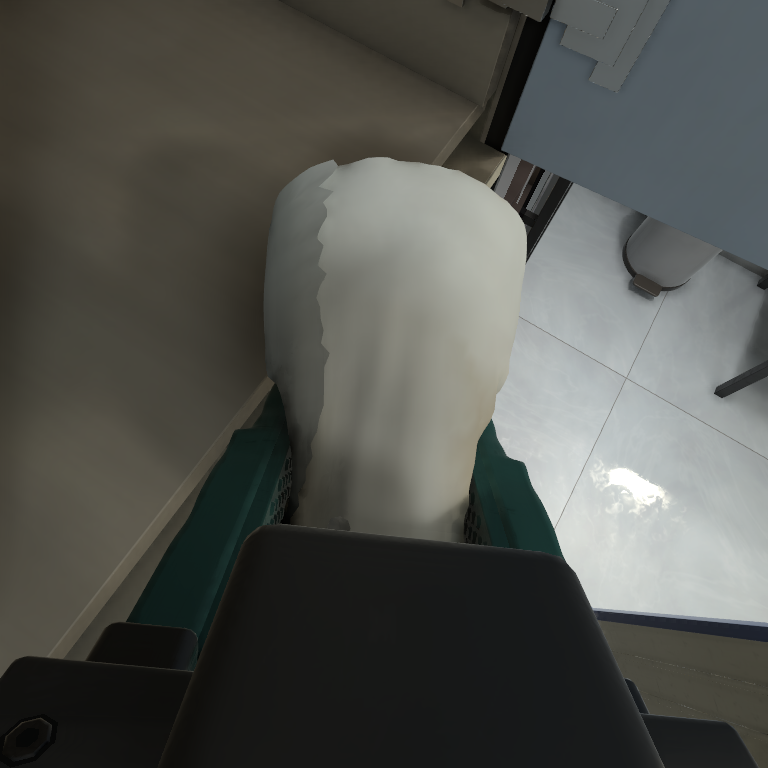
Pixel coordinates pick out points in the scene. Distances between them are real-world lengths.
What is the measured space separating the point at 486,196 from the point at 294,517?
95mm

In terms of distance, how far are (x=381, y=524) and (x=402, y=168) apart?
89 millimetres

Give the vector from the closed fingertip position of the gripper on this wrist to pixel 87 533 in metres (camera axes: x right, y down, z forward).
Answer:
(-0.117, 0.051, 0.043)

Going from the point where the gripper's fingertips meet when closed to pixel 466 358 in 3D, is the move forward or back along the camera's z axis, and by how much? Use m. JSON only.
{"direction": "back", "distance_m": 0.046}

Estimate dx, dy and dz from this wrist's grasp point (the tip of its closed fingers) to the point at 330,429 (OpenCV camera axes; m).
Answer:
(-0.010, 0.002, -0.054)

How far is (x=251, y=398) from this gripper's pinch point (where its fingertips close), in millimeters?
91

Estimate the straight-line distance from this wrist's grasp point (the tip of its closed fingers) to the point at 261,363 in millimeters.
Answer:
94

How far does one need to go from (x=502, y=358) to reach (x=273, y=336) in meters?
0.058

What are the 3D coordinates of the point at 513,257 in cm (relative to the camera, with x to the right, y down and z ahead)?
(3.5, -3.4, 14.4)

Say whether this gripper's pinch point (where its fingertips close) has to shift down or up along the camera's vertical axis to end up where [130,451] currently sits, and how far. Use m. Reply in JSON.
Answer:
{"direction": "down", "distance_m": 0.020}

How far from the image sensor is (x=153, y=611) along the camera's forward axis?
0.076 metres

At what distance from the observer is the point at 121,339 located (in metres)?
0.242

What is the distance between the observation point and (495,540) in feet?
0.335

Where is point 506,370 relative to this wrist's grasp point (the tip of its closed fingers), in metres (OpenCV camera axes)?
(0.034, -0.012, -0.030)

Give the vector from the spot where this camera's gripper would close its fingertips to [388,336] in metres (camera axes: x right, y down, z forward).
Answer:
(0.003, -0.019, -0.050)

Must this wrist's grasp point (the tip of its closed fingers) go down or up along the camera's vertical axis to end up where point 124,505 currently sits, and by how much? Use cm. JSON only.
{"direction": "down", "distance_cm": 4.1}

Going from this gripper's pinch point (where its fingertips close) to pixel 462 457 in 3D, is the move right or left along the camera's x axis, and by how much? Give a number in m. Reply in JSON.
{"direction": "right", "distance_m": 0.018}

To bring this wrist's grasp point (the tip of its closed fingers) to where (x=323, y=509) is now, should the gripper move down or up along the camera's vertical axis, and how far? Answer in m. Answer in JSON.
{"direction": "down", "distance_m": 0.018}

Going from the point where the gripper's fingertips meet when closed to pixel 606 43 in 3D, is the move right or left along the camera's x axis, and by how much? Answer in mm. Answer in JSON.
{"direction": "right", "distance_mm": 104}

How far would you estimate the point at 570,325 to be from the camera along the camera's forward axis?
1.749 meters
